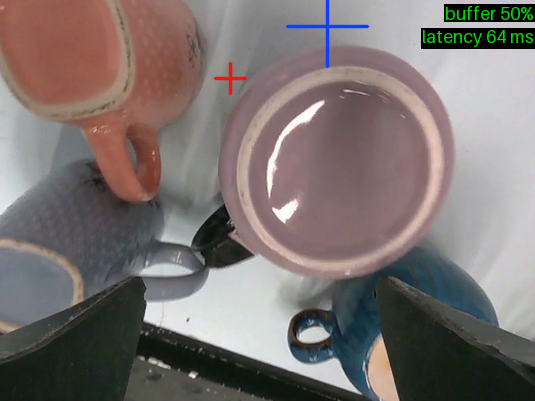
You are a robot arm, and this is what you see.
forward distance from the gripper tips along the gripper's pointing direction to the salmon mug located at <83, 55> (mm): 39
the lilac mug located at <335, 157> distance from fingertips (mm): 54
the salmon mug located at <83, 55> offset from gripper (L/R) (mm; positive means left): 53
